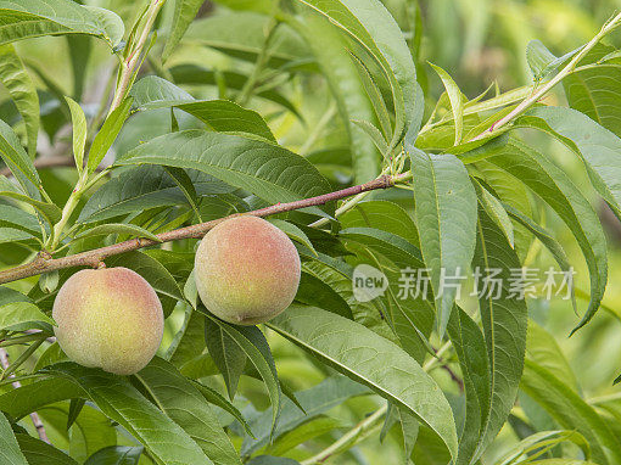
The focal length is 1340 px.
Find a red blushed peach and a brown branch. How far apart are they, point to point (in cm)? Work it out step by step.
Red blushed peach: at (108, 320), depth ≈ 65.6 cm
Brown branch: at (38, 267), depth ≈ 69.9 cm
Gap across the image ≈ 4.6 cm
Depth gap = 69.9 − 65.6 = 4.3 cm
Distance = √(gap across the image² + depth gap²) = √(4.6² + 4.3²) = 6.3 cm
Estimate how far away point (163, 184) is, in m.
0.749
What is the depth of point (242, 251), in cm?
66.7
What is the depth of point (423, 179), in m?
0.643
